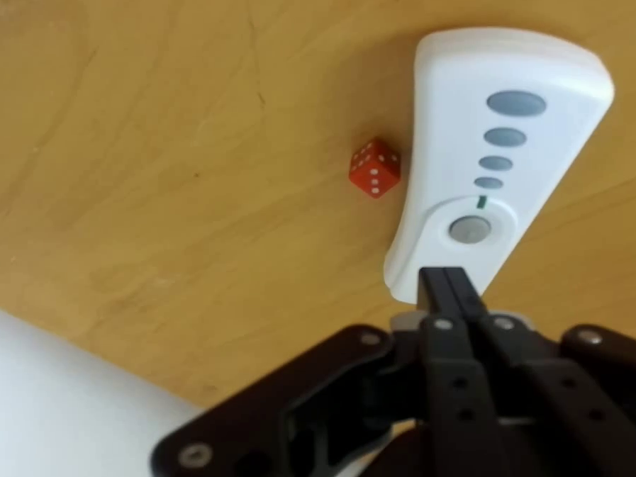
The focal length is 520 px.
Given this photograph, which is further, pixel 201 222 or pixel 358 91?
pixel 201 222

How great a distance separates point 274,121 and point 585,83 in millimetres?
111

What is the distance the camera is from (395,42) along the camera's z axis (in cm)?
17.6

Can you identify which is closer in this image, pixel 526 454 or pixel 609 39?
pixel 526 454

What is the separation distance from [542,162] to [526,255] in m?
0.092

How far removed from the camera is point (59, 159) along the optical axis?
236 millimetres

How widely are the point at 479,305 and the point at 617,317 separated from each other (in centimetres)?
19.0

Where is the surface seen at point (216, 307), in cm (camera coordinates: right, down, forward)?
(-6.0, 4.1, 31.4)

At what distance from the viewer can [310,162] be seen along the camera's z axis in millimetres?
220

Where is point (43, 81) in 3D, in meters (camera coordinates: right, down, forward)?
(-0.105, -0.060, 0.206)

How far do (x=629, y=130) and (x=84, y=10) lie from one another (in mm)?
199

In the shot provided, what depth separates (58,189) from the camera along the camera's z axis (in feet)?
0.825

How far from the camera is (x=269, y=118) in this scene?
20.6 centimetres

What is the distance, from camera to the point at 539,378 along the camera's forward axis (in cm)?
9.6

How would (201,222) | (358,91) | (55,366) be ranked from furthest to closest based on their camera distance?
(55,366) → (201,222) → (358,91)

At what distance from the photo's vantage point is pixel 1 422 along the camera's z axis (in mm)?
382

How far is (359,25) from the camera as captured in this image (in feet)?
0.568
